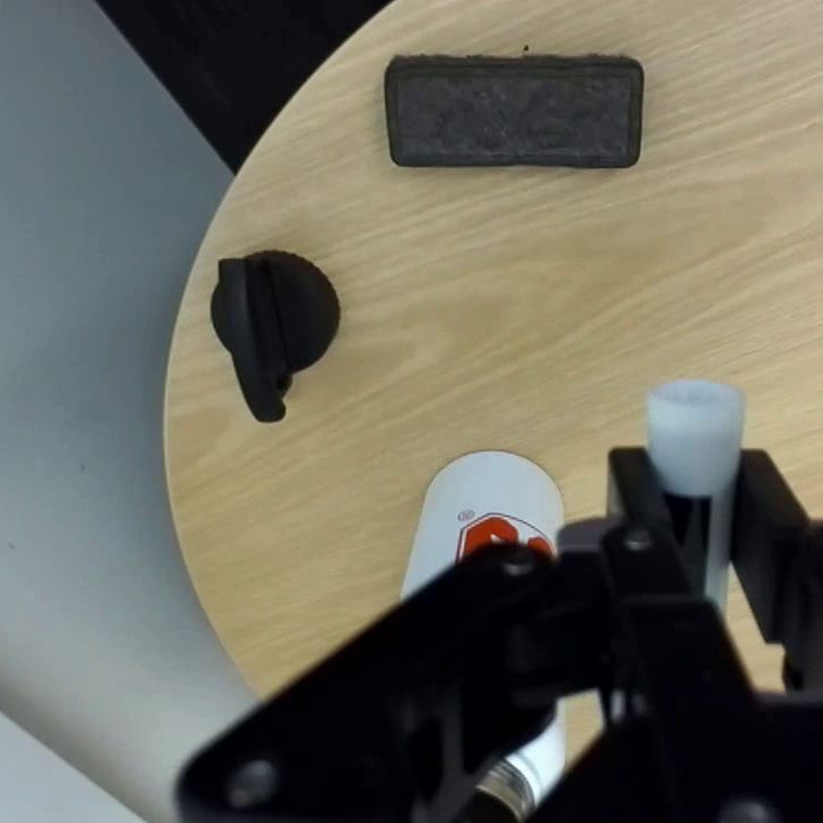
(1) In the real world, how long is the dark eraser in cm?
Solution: around 12.2 centimeters
